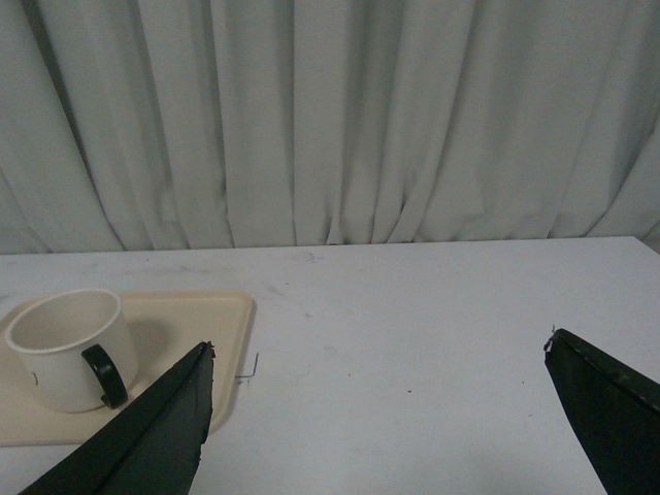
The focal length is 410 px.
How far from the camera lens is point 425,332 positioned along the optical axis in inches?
19.29

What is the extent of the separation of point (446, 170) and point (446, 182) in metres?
0.018

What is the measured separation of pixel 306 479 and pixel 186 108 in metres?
0.432

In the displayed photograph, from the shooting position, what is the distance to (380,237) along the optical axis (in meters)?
0.663

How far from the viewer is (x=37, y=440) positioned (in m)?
0.369

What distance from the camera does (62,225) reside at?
0.616m

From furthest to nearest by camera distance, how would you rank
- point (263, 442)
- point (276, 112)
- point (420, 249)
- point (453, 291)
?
1. point (420, 249)
2. point (453, 291)
3. point (276, 112)
4. point (263, 442)

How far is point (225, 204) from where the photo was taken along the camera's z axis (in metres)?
0.605

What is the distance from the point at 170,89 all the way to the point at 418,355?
0.425m

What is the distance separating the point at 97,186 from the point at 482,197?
56.3 centimetres

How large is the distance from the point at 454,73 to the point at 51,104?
499 mm

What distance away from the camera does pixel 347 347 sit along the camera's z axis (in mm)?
470

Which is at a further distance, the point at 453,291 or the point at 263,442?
the point at 453,291

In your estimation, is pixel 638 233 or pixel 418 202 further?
pixel 638 233

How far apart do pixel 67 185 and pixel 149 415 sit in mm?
615

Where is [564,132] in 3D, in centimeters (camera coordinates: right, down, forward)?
(32.1, -16.5, 55.8)

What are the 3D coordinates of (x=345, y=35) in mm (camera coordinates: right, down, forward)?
(17, -245, 460)

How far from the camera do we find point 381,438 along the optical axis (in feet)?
1.209

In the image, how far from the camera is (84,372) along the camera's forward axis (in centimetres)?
36.8

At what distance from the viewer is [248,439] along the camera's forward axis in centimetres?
36.9

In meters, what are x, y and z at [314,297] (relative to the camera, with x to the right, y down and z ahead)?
(-0.022, 0.060, 0.553)

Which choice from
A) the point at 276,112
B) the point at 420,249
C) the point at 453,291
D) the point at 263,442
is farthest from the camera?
the point at 420,249

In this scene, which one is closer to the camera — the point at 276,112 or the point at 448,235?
the point at 276,112
